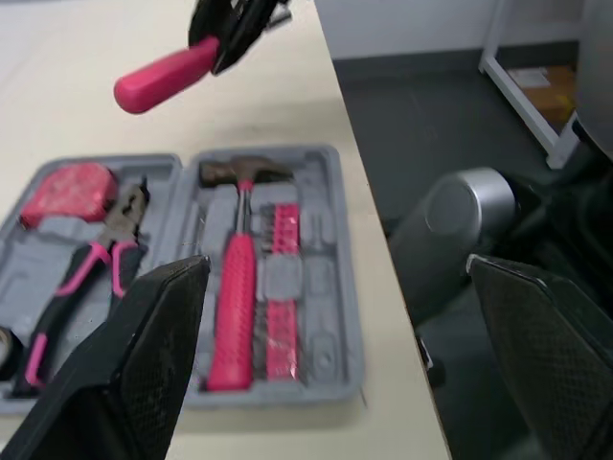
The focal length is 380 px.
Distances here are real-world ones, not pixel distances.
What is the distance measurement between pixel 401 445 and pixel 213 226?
176 millimetres

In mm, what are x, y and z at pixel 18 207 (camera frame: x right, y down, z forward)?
(-221, -17, 284)

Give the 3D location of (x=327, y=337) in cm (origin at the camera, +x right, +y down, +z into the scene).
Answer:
(1.1, 6.3, 22.0)

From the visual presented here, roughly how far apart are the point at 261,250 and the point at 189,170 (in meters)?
0.098

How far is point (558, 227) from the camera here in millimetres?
286

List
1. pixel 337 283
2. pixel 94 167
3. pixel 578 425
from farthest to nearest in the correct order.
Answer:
pixel 94 167 > pixel 337 283 > pixel 578 425

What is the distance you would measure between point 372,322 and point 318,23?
1.407 feet

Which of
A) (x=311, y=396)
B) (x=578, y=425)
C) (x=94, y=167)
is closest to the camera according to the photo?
(x=578, y=425)

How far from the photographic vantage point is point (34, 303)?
23.7 cm

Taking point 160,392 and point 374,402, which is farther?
point 374,402

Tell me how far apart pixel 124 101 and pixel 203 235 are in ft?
0.315

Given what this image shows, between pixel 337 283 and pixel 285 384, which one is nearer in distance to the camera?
pixel 285 384

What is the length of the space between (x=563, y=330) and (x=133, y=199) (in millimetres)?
290

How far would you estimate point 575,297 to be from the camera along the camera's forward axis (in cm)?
6.9

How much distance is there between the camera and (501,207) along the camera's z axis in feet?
1.143

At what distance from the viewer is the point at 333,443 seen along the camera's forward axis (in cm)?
18.8

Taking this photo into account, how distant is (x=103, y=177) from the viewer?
0.974 feet

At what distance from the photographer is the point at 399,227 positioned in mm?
447

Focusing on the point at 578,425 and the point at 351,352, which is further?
the point at 351,352

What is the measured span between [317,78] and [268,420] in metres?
0.345

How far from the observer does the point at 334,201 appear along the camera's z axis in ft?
0.893

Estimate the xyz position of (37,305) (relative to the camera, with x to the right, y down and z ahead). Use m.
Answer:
(-0.171, 0.048, 0.236)

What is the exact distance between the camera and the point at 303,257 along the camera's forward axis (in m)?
0.250
